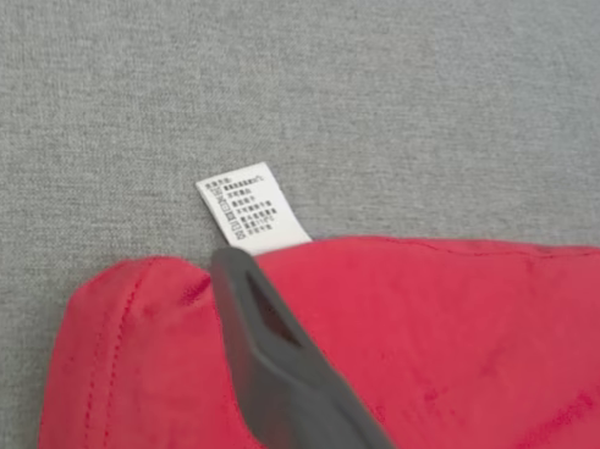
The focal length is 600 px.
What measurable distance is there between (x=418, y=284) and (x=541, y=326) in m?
0.05

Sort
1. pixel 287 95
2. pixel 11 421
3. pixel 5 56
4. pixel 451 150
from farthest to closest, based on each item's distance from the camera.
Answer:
pixel 451 150
pixel 287 95
pixel 5 56
pixel 11 421

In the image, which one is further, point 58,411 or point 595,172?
point 595,172

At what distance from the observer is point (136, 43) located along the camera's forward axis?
18.8cm

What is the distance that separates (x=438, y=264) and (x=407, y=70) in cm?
7.4

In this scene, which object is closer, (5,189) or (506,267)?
(5,189)

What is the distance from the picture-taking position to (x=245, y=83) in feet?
0.66

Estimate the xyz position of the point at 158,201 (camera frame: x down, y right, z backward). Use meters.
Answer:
(-0.007, -0.041, -0.174)

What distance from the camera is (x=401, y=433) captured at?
0.19 m

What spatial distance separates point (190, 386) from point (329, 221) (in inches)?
2.77

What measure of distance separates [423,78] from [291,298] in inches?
4.08

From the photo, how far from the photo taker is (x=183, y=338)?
16.3cm

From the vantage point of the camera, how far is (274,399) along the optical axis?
0.08m

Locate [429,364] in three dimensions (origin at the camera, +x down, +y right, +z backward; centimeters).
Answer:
(4.3, 3.8, -20.0)

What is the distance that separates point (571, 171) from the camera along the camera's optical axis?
10.12 inches

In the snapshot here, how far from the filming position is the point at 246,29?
0.21m

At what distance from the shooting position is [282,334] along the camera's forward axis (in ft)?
0.29

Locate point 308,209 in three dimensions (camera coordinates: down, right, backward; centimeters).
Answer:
(-0.5, 0.2, -19.8)

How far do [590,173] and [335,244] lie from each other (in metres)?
0.12

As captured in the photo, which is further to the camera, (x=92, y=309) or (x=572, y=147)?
(x=572, y=147)

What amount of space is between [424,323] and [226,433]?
7.4 centimetres

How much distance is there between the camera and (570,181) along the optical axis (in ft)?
0.84

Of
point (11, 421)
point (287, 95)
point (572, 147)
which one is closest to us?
point (11, 421)
